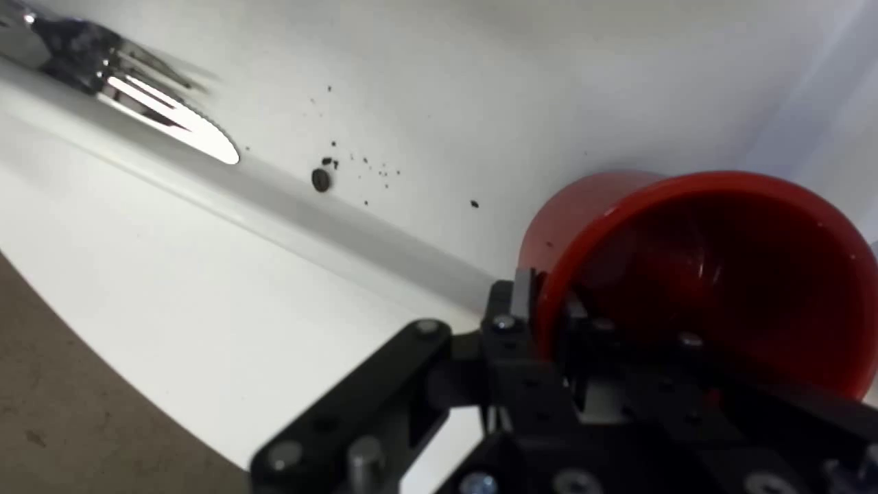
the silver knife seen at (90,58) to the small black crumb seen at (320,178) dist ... 10.8 cm
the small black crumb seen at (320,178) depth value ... 22.7 cm
